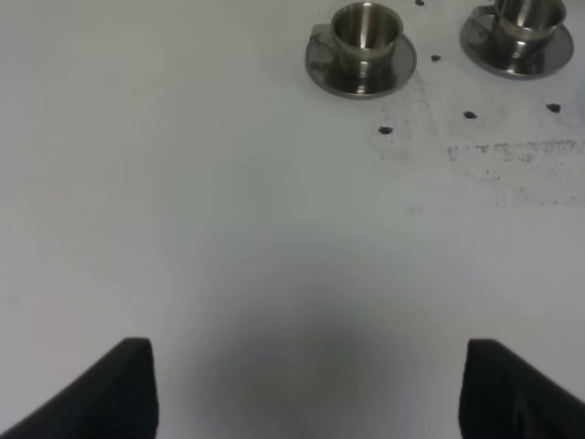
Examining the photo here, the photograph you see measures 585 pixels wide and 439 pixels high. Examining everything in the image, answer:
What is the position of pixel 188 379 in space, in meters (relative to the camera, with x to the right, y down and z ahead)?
(-0.064, 0.092, 0.330)

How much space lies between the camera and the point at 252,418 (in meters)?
0.318

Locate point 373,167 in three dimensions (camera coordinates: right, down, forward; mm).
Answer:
(56, -41, 411)

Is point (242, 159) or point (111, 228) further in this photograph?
point (242, 159)

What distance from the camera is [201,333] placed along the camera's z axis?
344 millimetres

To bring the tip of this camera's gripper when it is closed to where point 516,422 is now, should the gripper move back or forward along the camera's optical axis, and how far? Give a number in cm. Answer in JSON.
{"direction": "back", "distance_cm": 2.7}

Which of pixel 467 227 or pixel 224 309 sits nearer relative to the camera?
pixel 224 309

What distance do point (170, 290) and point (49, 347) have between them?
7.8 cm

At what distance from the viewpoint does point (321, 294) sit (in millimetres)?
358

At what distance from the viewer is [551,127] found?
42.9cm

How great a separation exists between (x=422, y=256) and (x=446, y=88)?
0.522ft

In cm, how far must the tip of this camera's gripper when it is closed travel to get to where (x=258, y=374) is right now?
21.7

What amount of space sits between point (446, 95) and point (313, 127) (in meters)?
0.112

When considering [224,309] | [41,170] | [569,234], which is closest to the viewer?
[224,309]

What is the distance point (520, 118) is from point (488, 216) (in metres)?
0.098

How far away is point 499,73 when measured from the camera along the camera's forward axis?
0.457 metres

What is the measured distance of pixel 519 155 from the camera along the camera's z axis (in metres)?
0.415

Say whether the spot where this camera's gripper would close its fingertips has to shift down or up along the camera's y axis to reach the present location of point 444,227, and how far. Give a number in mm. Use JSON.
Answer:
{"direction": "up", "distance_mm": 27}

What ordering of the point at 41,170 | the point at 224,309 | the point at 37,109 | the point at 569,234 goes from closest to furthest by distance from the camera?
the point at 224,309 < the point at 569,234 < the point at 41,170 < the point at 37,109

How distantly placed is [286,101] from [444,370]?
23.9cm

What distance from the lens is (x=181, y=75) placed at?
46.2 cm

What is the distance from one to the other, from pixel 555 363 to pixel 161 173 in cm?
29.1

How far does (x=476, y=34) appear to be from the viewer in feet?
1.553

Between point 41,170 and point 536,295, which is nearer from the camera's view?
point 536,295

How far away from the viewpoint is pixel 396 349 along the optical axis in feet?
1.110

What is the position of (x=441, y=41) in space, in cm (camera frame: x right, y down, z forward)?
(12.3, -15.6, 48.1)

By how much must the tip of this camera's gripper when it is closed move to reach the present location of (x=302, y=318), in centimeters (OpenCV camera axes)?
(-0.1, 3.0, 22.5)
